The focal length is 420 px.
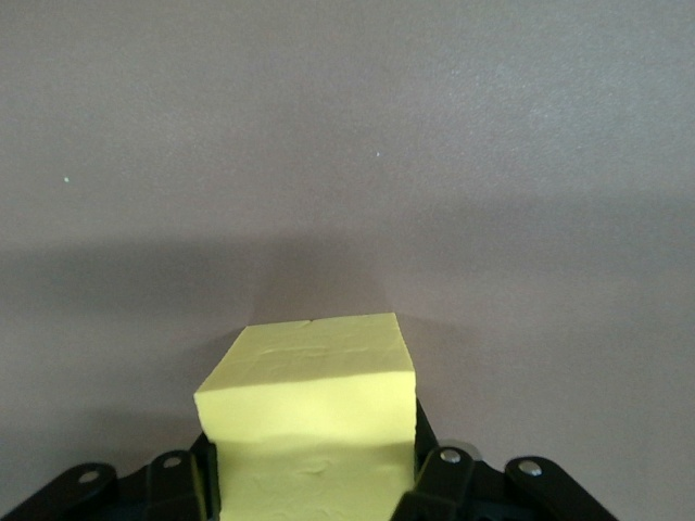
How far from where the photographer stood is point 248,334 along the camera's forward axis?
6.41 inches

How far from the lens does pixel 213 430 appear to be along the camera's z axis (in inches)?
4.67

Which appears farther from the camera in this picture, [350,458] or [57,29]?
[57,29]

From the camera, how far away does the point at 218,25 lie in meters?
0.156

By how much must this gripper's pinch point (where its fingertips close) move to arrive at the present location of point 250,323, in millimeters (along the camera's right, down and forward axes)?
(-31, -34, 11)

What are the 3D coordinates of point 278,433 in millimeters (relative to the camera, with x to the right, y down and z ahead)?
(-20, 48, 117)

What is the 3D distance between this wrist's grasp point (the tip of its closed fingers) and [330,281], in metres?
0.053

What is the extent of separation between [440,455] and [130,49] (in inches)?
6.96

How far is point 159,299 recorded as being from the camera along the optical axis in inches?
6.84

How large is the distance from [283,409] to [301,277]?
0.066m

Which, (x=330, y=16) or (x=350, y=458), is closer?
(x=350, y=458)

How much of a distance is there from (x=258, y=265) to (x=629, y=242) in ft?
0.491

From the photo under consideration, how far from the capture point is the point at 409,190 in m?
0.165

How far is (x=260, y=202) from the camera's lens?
0.546 feet

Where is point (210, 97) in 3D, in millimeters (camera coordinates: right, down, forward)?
(-54, -63, 160)

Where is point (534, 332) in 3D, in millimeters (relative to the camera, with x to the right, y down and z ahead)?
(77, 29, 175)

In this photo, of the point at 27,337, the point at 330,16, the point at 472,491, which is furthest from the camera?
the point at 27,337

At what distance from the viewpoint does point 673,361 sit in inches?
6.89

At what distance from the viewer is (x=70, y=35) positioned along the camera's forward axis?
0.157 m

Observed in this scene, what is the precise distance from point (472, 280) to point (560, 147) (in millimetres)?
62

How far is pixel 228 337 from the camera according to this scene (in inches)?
6.94

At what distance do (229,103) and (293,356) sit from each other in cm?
9.9

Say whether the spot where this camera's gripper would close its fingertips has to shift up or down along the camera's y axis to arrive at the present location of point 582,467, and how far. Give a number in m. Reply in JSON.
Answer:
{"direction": "down", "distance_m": 0.030}

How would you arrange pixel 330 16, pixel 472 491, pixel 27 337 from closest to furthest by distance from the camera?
1. pixel 472 491
2. pixel 330 16
3. pixel 27 337

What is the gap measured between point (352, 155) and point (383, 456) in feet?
0.350

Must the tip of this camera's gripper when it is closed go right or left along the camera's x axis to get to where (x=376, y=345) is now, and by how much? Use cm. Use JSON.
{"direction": "right", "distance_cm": 1.9}

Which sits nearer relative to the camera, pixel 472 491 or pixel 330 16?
pixel 472 491
